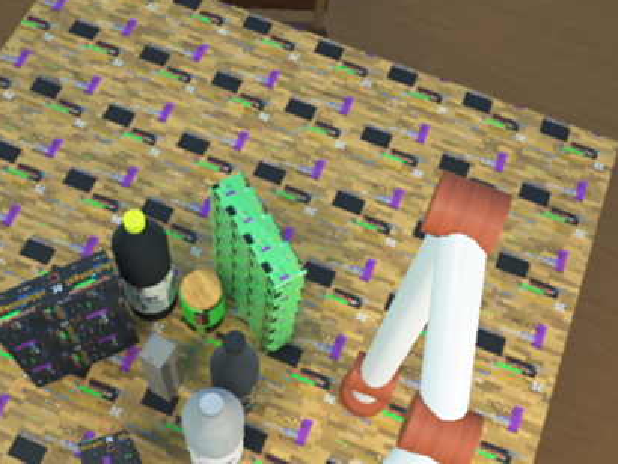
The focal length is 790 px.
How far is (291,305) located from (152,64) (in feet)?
2.277

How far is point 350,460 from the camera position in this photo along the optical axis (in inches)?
51.49

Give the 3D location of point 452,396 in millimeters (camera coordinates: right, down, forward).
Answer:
(145, 166, 793)

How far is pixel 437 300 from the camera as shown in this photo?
79.5 cm

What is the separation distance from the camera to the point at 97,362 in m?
1.342

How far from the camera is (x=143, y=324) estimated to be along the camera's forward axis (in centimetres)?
138.2

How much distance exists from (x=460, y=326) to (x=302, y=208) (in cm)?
75.9

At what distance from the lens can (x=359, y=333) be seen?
1.411 meters

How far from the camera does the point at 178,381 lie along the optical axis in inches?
51.37

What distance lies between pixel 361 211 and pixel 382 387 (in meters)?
0.407

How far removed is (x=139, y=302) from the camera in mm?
1305

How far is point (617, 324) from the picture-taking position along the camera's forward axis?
248.7 centimetres

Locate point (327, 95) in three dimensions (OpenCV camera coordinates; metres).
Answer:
(0.038, -0.280, 1.639)

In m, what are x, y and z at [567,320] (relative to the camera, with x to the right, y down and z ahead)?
(0.471, 0.162, 1.459)

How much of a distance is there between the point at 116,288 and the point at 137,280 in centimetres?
8.9

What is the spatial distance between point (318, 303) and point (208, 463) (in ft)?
1.255

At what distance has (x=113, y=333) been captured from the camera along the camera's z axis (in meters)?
1.271
